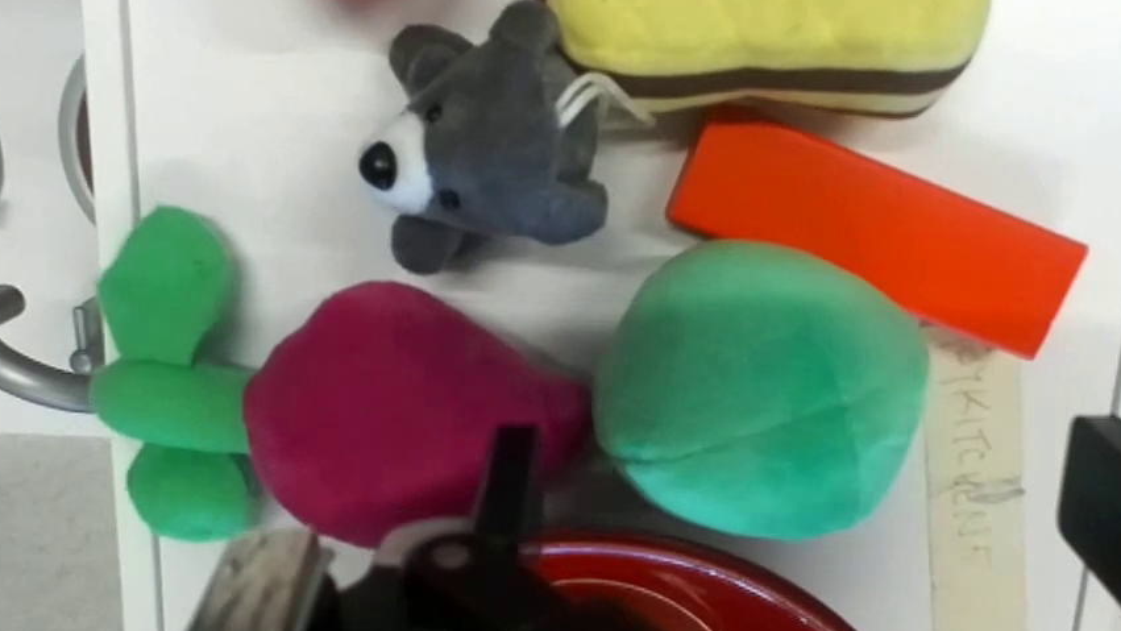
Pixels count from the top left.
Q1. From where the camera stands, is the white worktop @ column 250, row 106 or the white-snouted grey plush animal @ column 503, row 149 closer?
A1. white-snouted grey plush animal

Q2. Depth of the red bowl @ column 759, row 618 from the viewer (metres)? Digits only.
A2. 0.218

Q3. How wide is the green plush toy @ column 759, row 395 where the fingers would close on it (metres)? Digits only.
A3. 0.062

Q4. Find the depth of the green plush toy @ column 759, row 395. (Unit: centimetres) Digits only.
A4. 17.5

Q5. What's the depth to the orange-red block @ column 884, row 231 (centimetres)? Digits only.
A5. 21.8

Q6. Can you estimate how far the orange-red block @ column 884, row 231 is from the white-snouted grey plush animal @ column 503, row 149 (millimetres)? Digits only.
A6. 91

